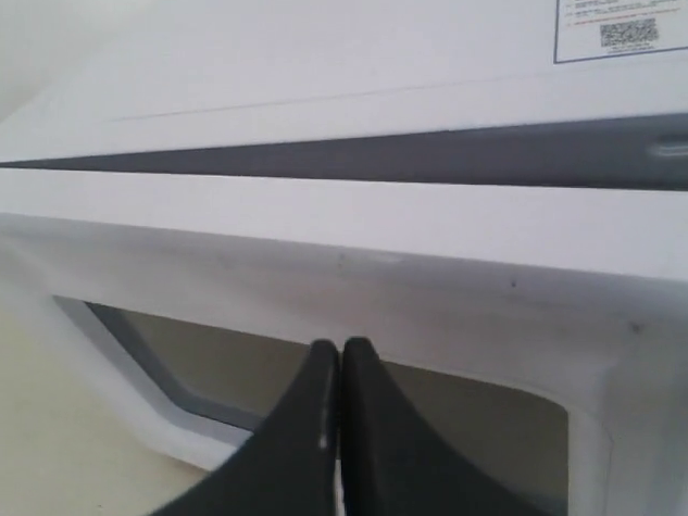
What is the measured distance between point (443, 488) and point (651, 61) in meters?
0.152

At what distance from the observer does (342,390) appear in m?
0.099

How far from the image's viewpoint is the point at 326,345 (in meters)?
0.112

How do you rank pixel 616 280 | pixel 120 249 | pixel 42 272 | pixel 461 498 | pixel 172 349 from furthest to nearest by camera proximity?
pixel 172 349 → pixel 42 272 → pixel 120 249 → pixel 616 280 → pixel 461 498

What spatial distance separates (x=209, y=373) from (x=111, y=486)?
0.183 meters

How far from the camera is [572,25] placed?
19.2cm

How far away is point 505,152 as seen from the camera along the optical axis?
160 millimetres

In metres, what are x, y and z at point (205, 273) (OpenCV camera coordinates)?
(-0.044, 0.005, 0.171)

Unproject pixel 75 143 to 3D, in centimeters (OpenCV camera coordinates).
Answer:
(-12.0, -5.1, 24.0)

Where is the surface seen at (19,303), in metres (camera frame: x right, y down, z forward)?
(-0.159, 0.022, 0.266)

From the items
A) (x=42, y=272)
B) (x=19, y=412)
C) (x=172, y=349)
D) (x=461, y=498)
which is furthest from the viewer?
(x=19, y=412)

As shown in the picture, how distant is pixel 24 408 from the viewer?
493 millimetres

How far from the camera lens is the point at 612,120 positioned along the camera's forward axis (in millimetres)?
148

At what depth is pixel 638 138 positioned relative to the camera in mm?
147

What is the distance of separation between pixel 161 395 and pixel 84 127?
0.166m

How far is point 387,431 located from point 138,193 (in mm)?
136

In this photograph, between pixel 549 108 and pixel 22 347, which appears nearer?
pixel 549 108

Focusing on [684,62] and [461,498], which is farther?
[684,62]

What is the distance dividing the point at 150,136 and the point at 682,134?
0.191m

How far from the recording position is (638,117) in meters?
0.146

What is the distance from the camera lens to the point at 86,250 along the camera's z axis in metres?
0.196

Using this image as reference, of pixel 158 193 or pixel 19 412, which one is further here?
pixel 19 412

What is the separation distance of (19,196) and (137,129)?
5.4 cm
